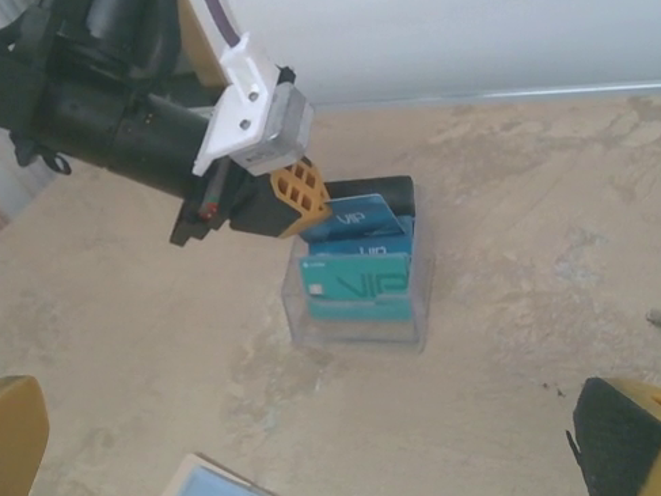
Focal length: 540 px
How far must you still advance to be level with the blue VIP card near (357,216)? 28.2 centimeters
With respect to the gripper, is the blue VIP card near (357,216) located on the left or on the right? right
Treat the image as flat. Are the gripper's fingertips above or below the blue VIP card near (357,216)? below
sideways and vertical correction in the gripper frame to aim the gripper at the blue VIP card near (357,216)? right: 3.3 centimeters, down: 10.9 centimeters
